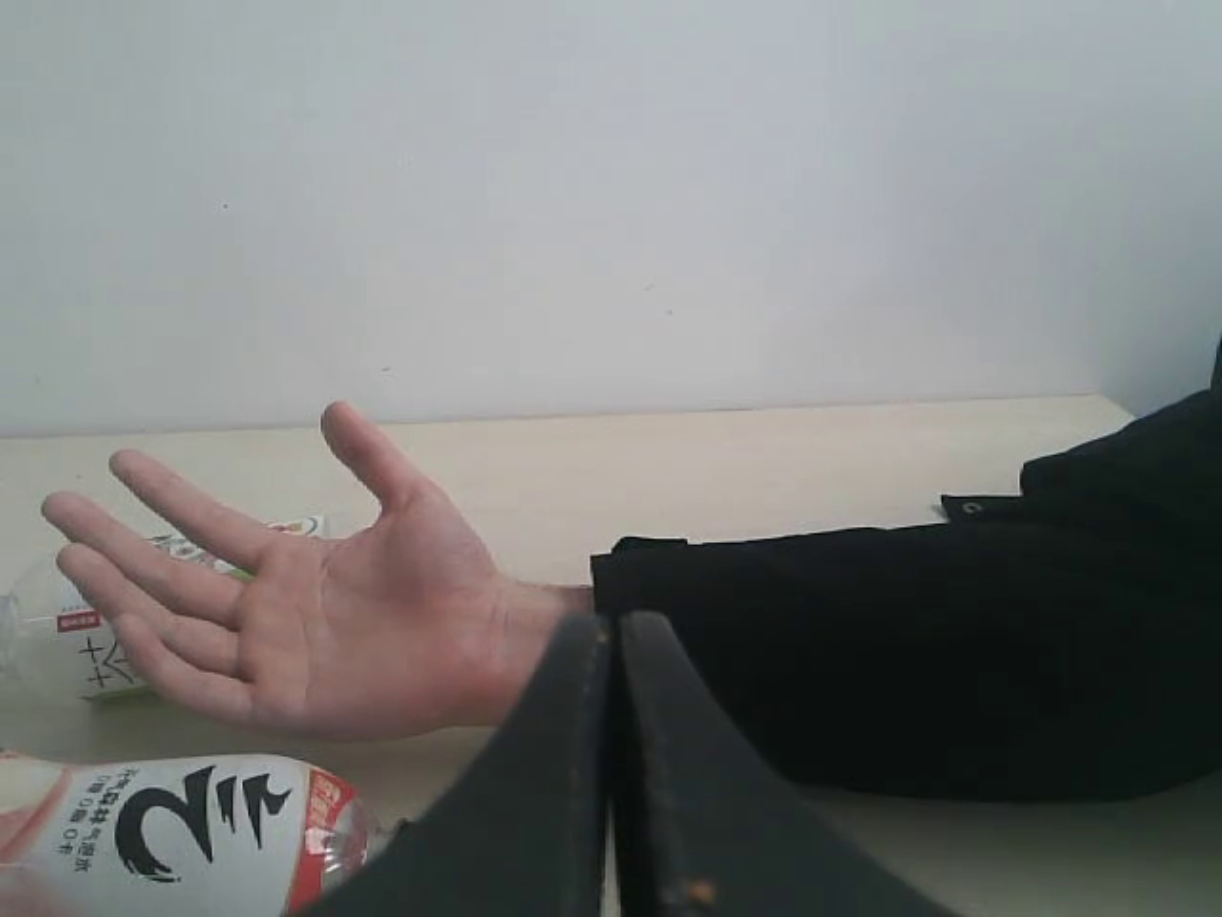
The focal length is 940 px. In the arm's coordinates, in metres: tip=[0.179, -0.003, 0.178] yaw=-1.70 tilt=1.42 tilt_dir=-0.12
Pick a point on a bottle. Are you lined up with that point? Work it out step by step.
Bottle: pixel (249, 835)
Where the gripper would land if it went straight down: below the picture
Gap right in the picture: about -0.111 m
Gap up in the picture: about 0.100 m
Picture right, in the arm's axes = (cos(yaw), sin(yaw)) = (cos(-1.70), sin(-1.70)) = (-0.129, -0.992)
Picture up, in the arm's axes = (-sin(yaw), cos(yaw)) = (0.992, -0.129)
Move = gap right * picture right + gap up * picture up = -0.111 * (-0.129, -0.992) + 0.100 * (0.992, -0.129) = (0.114, 0.097) m
Goal = tip + move = (0.179, -0.003) + (0.114, 0.097) = (0.293, 0.094) m
Distance to move = sqrt(0.114^2 + 0.097^2) = 0.150 m
Lined up (within 0.02 m)? 0.150 >= 0.02, so no
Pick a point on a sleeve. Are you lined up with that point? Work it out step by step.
Sleeve: pixel (1020, 658)
Where the gripper would land if it went straight down: below the picture
Gap right in the picture: about 0.145 m
Gap up in the picture: about 0.167 m
Picture right, in the arm's axes = (cos(yaw), sin(yaw)) = (cos(-1.70), sin(-1.70)) = (-0.129, -0.992)
Picture up, in the arm's axes = (-sin(yaw), cos(yaw)) = (0.992, -0.129)
Move = gap right * picture right + gap up * picture up = 0.145 * (-0.129, -0.992) + 0.167 * (0.992, -0.129) = (0.147, -0.165) m
Goal = tip + move = (0.179, -0.003) + (0.147, -0.165) = (0.326, -0.168) m
Distance to move = sqrt(0.147^2 + (-0.165)^2) = 0.221 m
Lined up (within 0.02 m)? 0.221 >= 0.02, so no
